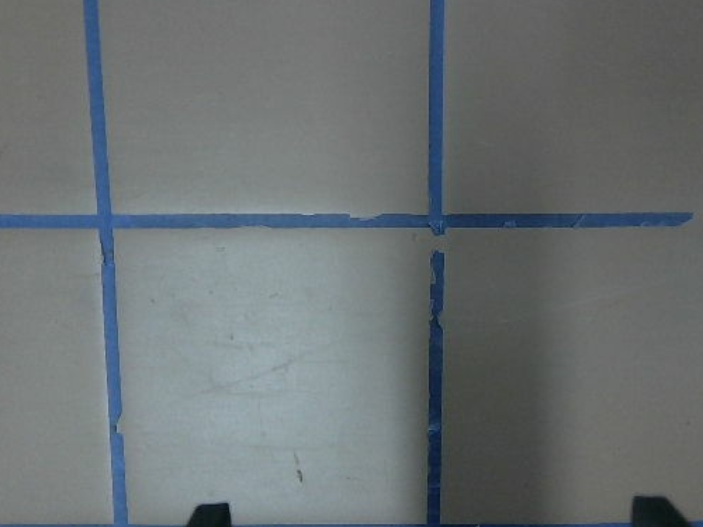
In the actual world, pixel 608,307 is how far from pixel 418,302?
Roughly 14.1 cm.
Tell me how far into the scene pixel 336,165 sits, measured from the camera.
Roughly 47.2 cm.
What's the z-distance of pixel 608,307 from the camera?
Roughly 47.7 cm.
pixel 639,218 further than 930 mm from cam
No.
